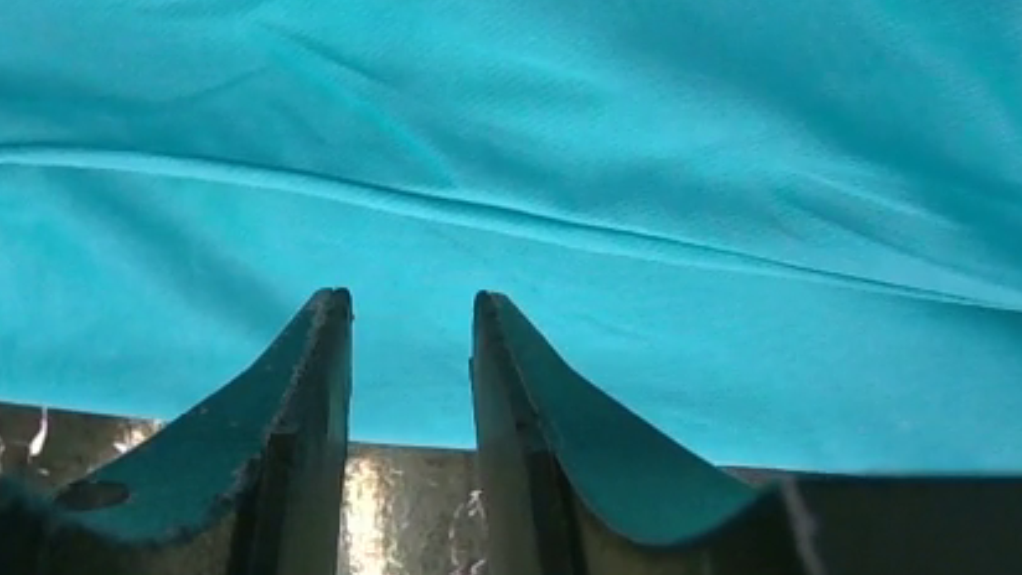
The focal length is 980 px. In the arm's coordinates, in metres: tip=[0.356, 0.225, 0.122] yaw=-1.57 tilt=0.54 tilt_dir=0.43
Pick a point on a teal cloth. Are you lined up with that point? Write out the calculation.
Teal cloth: at (770, 53)
Going straight down, the gripper lands at: (505, 128)
Gap right in the image ≈ 0.057 m
Gap up in the image ≈ 0.022 m
Image right, in the arm's axes = (cos(yaw), sin(yaw)) = (cos(-1.57), sin(-1.57)) = (0.001, -1.000)
Image up, in the arm's axes = (-sin(yaw), cos(yaw)) = (1.000, 0.001)
Move = gap right × image right + gap up × image up = 0.057 × (0.001, -1.000) + 0.022 × (1.000, 0.001) = (0.022, -0.057) m
Target = tip + move = (0.356, 0.225) + (0.022, -0.057) = (0.378, 0.168) m
Length of the move = √(0.022² + (-0.057)²) = 0.061 m
Lined up (within 0.02 m)? 0.061 ≥ 0.02, so no
